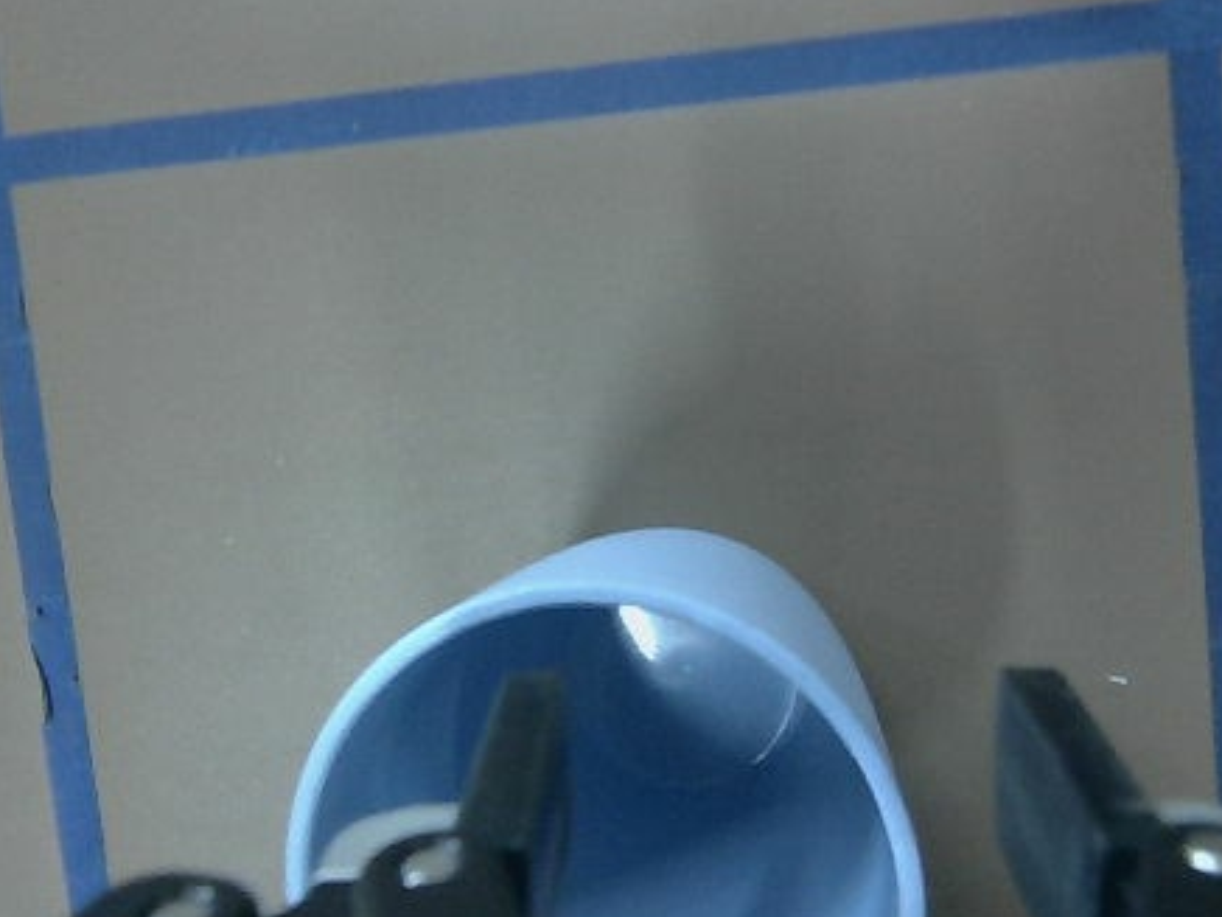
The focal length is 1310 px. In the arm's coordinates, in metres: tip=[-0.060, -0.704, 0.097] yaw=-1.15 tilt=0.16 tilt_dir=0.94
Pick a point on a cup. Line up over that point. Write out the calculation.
Cup: at (693, 609)
Spot straight below the gripper: (800, 610)
Gap right in the picture ≈ -0.013 m
Gap up in the picture ≈ 0.015 m
Picture right, in the arm's axes = (cos(yaw), sin(yaw)) = (cos(-1.15), sin(-1.15)) = (0.408, -0.913)
Picture up, in the arm's axes = (-sin(yaw), cos(yaw)) = (0.913, 0.408)
Move = gap right · picture right + gap up · picture up = -0.013 · (0.408, -0.913) + 0.015 · (0.913, 0.408) = (0.008, 0.018) m
Goal = tip + move = (-0.060, -0.704) + (0.008, 0.018) = (-0.052, -0.686) m
Length of the move = √(0.008² + 0.018²) = 0.01970 m
Lined up before the move (within 0.02 m)? 0.01970 < 0.02, so yes
